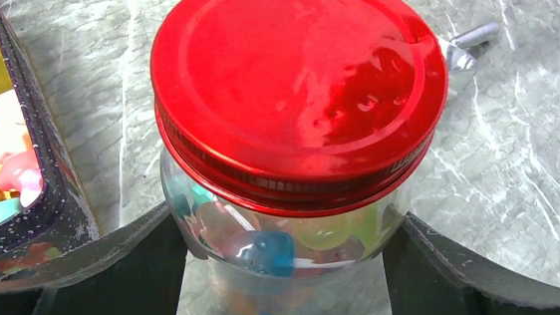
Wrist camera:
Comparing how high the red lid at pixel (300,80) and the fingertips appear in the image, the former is higher.
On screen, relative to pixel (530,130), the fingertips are lower.
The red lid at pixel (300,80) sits 79 mm from the gripper's fingertips.
